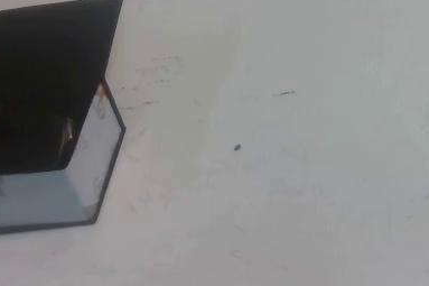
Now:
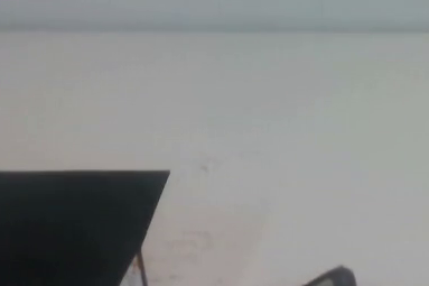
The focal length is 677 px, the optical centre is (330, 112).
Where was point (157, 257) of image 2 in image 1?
[128, 85]
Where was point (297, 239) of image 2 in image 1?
[272, 51]
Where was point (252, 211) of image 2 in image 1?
[223, 29]
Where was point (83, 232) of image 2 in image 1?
[40, 67]
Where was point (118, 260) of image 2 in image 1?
[80, 91]
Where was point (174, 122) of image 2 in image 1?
out of view
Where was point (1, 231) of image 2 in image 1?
out of view
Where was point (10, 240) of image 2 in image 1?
out of view
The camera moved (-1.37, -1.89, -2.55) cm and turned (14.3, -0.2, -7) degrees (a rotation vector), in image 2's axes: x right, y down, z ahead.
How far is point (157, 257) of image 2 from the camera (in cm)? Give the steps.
In image 1: (128, 85)
Lens distortion: small
Corrected for the turn = (128, 85) rotated by (-14.3, 0.2, 7) degrees = (122, 231)
Shift in x = 122 − 157 = -35 px
Pixels from centre = 122 − 330 = -208 px
Depth = (focal length × move right − pixels from centre × move ahead) / shift = (677 × (-1.37) − (-208) × (-2.55)) / (-35) = (-927.49 − 530.4) / (-35) = -1457.89 / (-35) = 41.7 cm
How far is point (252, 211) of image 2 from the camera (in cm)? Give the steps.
In image 1: (223, 29)
Lens distortion: small
Corrected for the turn = (223, 29) rotated by (-14.3, 0.2, 7) degrees = (226, 186)
Shift in x = 226 − 252 = -26 px
Pixels from centre = 226 − 330 = -104 px
Depth = (focal length × move right − pixels from centre × move ahead) / shift = (677 × (-1.37) − (-104) × (-2.55)) / (-26) = (-927.49 − 265.2) / (-26) = -1192.69 / (-26) = 45.9 cm
